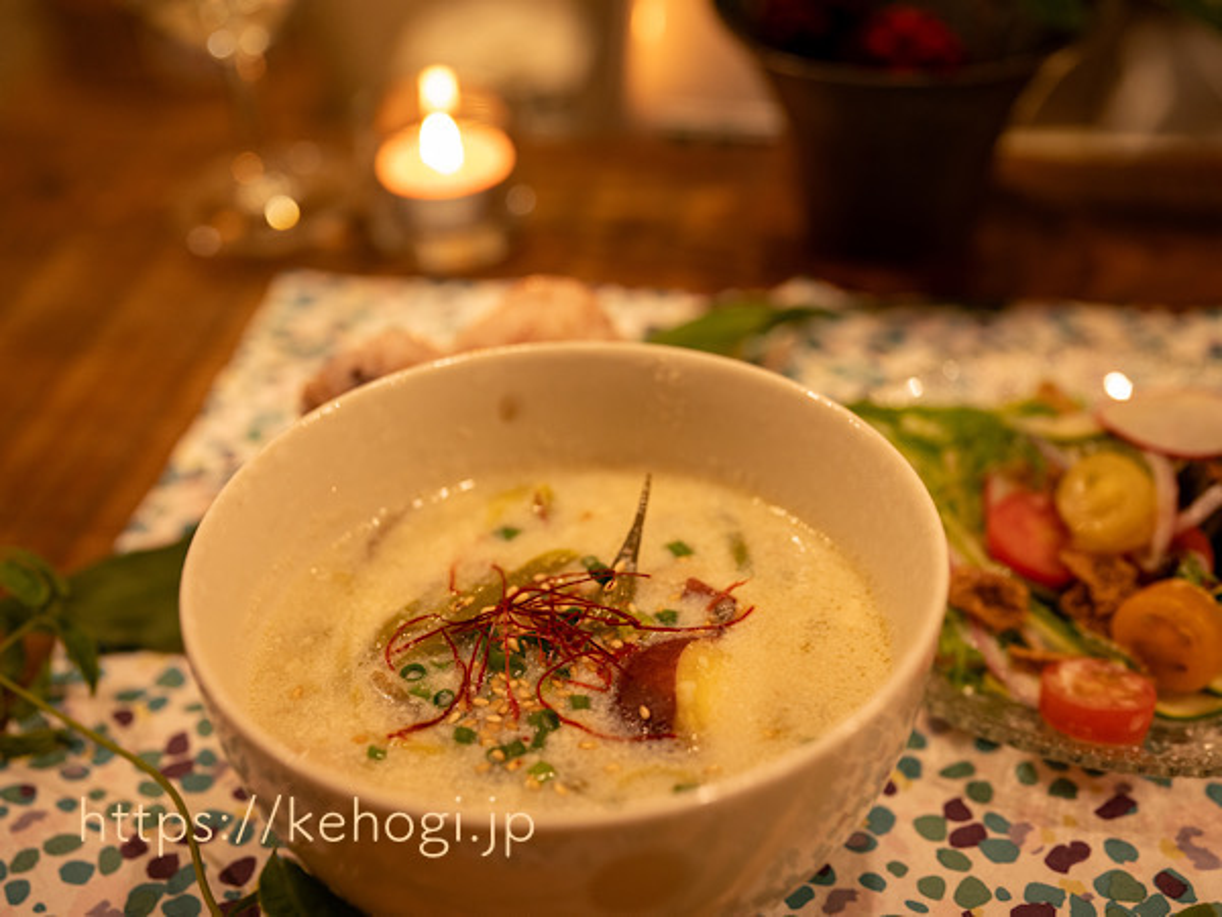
> How far apart, point to point, are the creamy white soup located at (567, 640) and the cherry tomato located at (1096, 702)?
The actual distance between the creamy white soup located at (567, 640) and the cherry tomato located at (1096, 702) is close to 99 mm.
> Let's figure out how wide the lit candle located at (445, 182) is.
The real-world width of the lit candle located at (445, 182) is close to 40 mm.
> Identify the larger of the creamy white soup located at (567, 640) and the lit candle located at (445, 182).
For the creamy white soup located at (567, 640) versus the lit candle located at (445, 182), the larger object is the creamy white soup.
> What's the overall length of the white bowl rim located at (650, 805)?
Along its longest axis, the white bowl rim located at (650, 805) measures 111 mm.
> How far does the lit candle located at (445, 182) sit from the red chili thread located at (542, 632)?
distance from the red chili thread located at (542, 632) to the lit candle located at (445, 182) is roughly 256 mm
